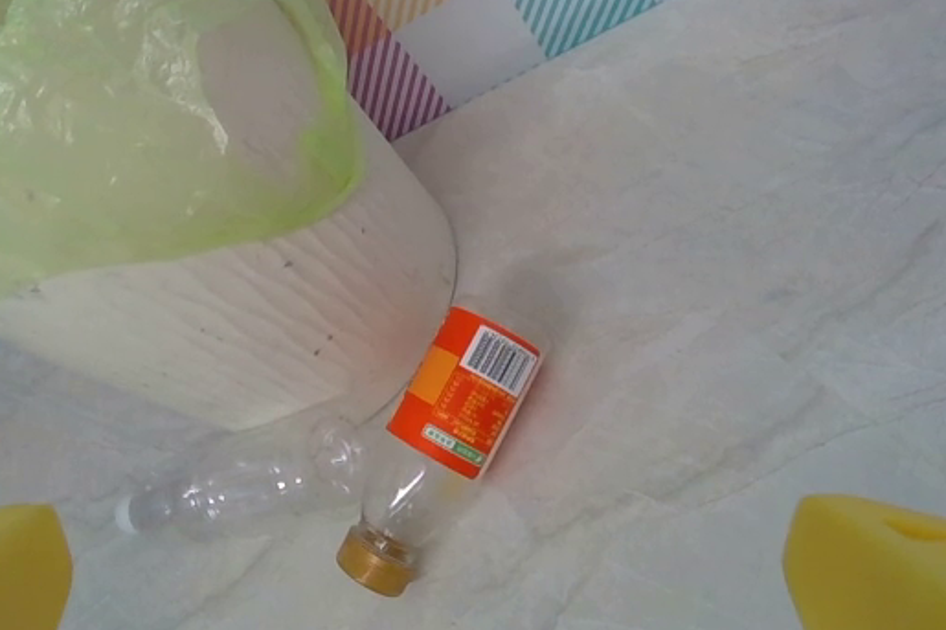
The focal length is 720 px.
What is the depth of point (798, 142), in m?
0.394
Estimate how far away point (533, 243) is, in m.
0.463
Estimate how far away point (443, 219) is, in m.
0.500
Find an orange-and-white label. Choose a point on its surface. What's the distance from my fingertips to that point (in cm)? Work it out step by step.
Where the fingertips would meet: at (423, 537), depth ≈ 9.3 cm
Orange-and-white label: at (476, 373), depth ≈ 36.6 cm
Forward = object depth − fingertip depth = 36.6 − 9.3 = 27.3 cm
Right of the fingertips ≈ 3.1 cm
Down from the fingertips ≈ 2.0 cm
Distance = √(forward² + right² + down²) = √(27.3² + 3.1² + 2.0²) = 27.5 cm
